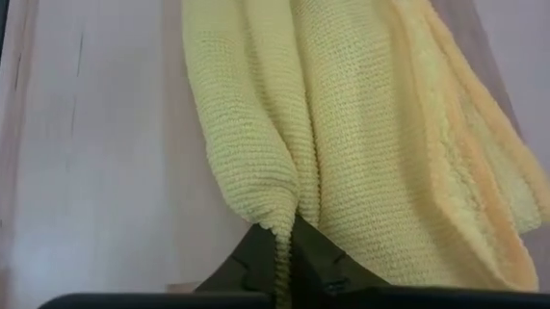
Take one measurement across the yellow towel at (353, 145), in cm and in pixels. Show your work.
Actual size ≈ 9.5 cm
Edges: (211, 166), (508, 123)
Size in pixels = sqrt((508 - 211)^2 + (166 - 123)^2) = 300 px
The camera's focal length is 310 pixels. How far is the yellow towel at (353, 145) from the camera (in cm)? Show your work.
Depth = focal length * actual size / size in pixels = 310 * 9.5 / 300 = 9.8 cm
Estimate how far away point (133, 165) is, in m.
0.127
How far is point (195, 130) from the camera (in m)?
0.125
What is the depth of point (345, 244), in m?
0.100
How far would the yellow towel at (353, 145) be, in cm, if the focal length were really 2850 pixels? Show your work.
Depth = focal length * actual size / size in pixels = 2850 * 9.5 / 300 = 90.2 cm
